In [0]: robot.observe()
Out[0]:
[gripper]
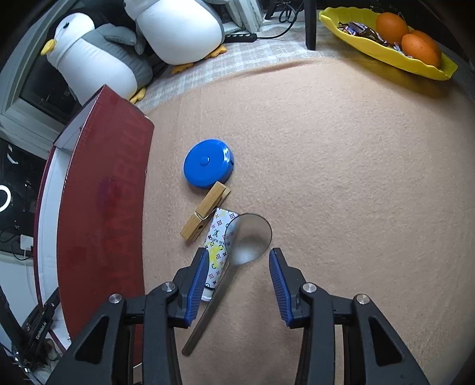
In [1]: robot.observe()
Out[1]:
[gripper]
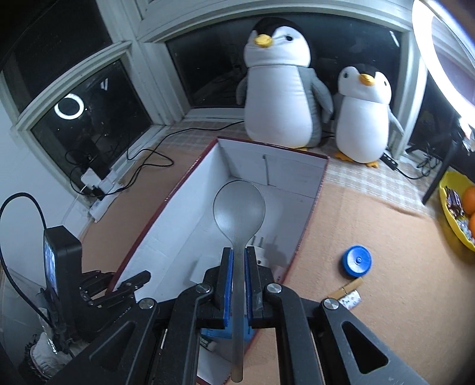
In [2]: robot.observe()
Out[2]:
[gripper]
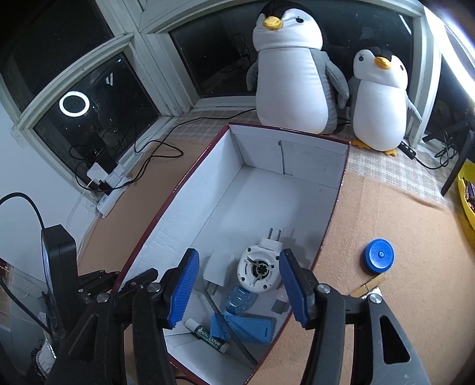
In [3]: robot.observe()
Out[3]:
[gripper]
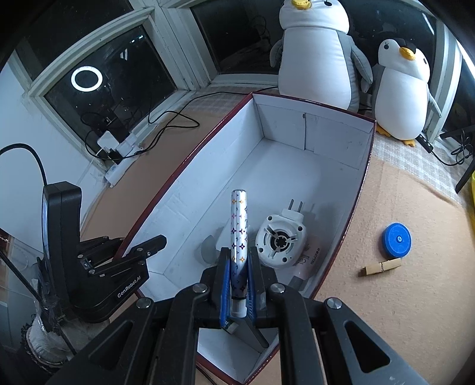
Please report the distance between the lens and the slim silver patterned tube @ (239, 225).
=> 4.6 inches
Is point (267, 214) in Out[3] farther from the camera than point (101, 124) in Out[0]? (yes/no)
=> yes
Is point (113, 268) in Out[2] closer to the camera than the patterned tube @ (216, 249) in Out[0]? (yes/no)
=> no
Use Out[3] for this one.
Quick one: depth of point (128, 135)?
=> 16.3 inches
